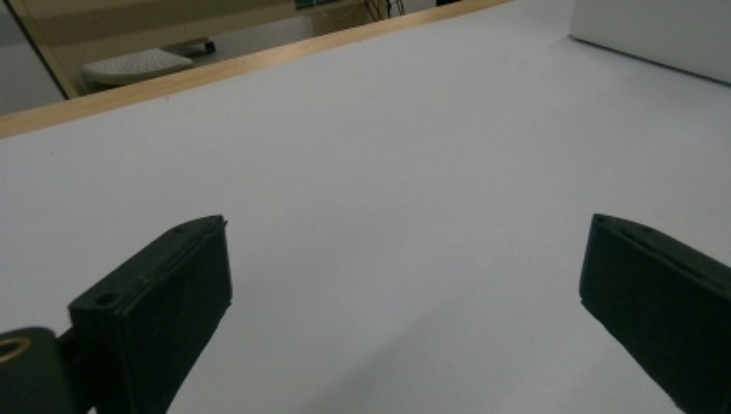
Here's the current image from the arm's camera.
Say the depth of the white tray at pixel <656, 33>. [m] About 0.346 m from the camera.
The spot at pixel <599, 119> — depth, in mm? 289 mm or so.
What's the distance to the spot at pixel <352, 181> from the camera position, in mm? Somewhere near 238 mm.
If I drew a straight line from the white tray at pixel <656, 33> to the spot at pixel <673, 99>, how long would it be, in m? That's roughly 0.080 m.
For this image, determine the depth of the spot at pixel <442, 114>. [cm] It's roughly 29.9 cm from the lens.
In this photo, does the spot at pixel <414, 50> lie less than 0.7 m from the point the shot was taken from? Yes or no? Yes
